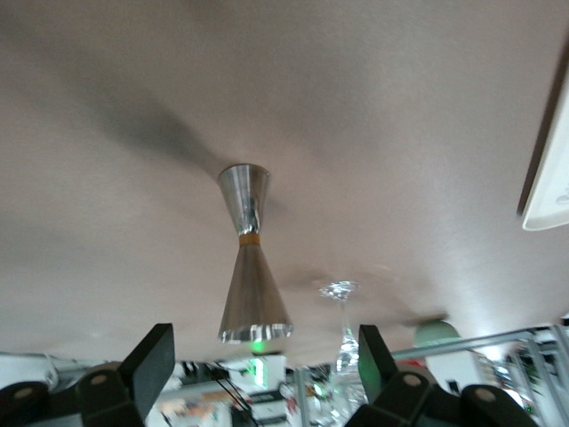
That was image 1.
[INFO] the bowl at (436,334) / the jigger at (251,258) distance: 90 centimeters
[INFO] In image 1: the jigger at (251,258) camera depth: 22 centimeters
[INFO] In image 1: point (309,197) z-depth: 30 centimeters
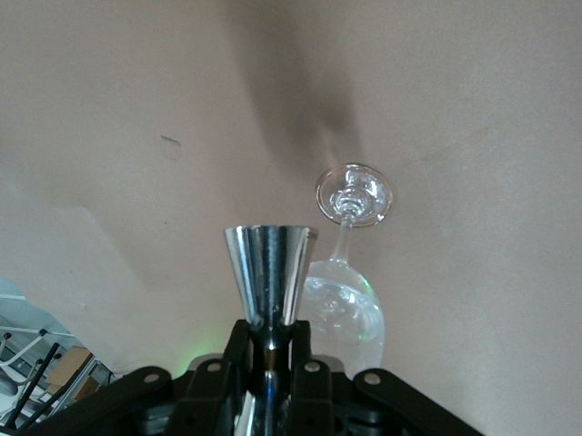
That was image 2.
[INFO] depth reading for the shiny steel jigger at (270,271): 14 centimeters
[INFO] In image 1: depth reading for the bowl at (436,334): 96 centimeters
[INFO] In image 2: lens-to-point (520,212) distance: 29 centimeters
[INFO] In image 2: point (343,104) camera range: 27 centimeters
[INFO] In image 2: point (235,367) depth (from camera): 12 centimeters
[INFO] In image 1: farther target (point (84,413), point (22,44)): point (22,44)
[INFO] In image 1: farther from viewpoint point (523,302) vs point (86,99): point (523,302)
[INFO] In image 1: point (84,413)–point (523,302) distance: 107 centimeters
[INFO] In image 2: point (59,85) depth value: 33 centimeters
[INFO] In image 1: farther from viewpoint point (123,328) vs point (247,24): point (123,328)
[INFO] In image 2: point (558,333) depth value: 36 centimeters
